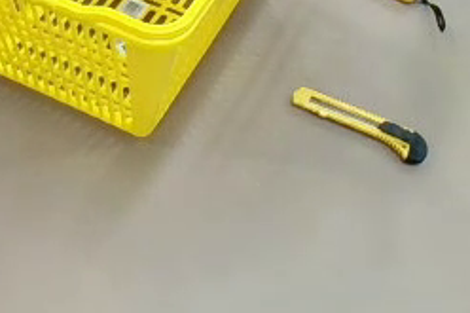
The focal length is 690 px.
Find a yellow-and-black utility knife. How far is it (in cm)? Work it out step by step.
Location: (398, 137)
Edges: (300, 89), (426, 155)
Size in the image = √((426 − 300)² + (155 − 89)²) = 142 px
Actual size ≈ 14.2 cm
Distance = focal length × actual size / size in the image = 690 × 14.2 / 142 = 69.0 cm
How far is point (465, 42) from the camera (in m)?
0.736
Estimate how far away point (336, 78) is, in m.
0.691
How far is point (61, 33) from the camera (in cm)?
51.8
